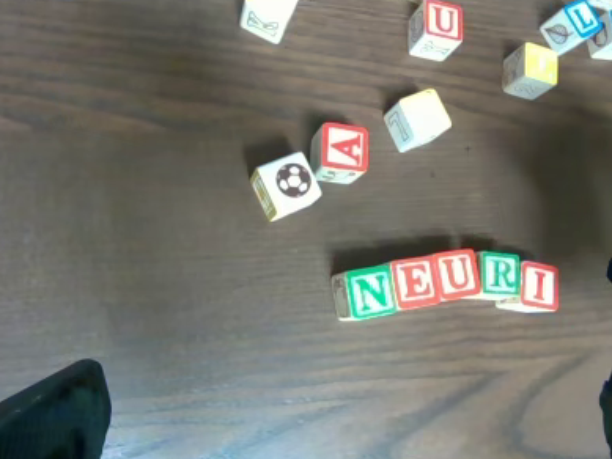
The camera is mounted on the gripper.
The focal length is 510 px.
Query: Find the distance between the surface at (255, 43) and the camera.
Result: about 34.8 cm
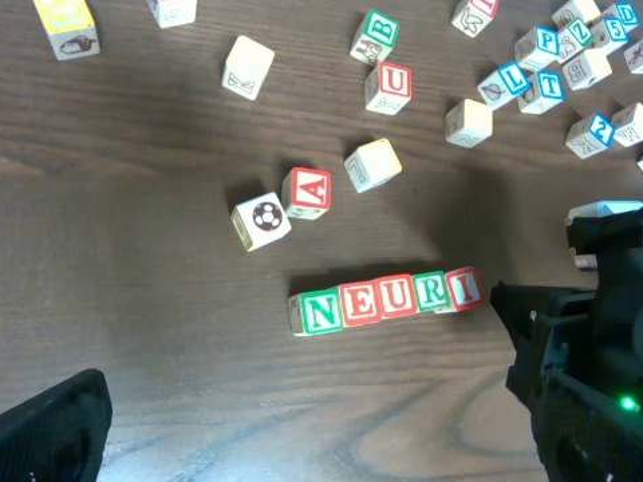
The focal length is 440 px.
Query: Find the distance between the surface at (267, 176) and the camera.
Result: about 34.2 cm
